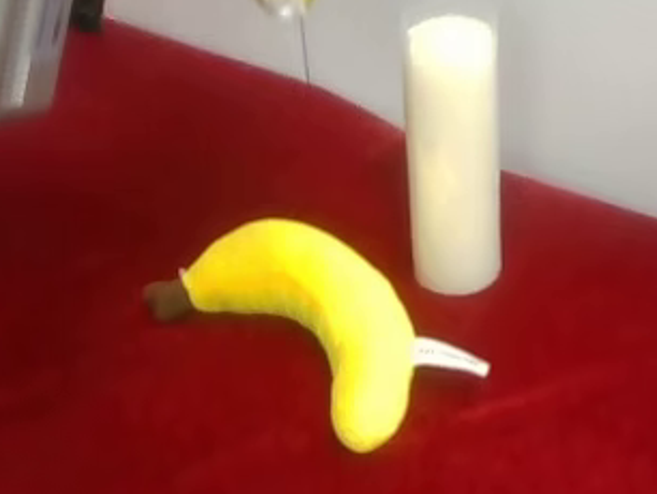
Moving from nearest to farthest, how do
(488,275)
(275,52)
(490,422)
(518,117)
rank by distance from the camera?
(490,422)
(488,275)
(518,117)
(275,52)

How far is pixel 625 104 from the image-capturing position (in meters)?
0.777

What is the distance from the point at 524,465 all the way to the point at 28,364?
263 mm

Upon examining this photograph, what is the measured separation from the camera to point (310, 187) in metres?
0.795

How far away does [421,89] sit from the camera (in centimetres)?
65.0

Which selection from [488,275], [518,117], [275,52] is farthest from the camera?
[275,52]

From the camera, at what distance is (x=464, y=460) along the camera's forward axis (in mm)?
607

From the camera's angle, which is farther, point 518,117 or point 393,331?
point 518,117

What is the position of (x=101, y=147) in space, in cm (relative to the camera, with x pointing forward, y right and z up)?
(84.6, -14.1, 6.1)

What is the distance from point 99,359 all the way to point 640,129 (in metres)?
0.341

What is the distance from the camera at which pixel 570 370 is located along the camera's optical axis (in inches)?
25.60

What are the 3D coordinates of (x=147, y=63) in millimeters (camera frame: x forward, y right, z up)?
(924, -123, 124)

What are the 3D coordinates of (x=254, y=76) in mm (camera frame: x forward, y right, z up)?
(901, -49, 113)

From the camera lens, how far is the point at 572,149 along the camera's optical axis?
813 millimetres

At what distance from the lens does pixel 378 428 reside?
0.613m

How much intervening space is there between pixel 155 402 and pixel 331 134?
0.252 metres

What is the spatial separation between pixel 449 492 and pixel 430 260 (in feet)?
0.507

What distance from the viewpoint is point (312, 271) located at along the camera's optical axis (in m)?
0.676

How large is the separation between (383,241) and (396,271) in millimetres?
27

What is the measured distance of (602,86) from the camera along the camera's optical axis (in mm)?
781

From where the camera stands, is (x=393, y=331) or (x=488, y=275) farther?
(x=488, y=275)

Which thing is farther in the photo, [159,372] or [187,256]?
[187,256]

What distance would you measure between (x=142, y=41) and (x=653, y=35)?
0.372 m
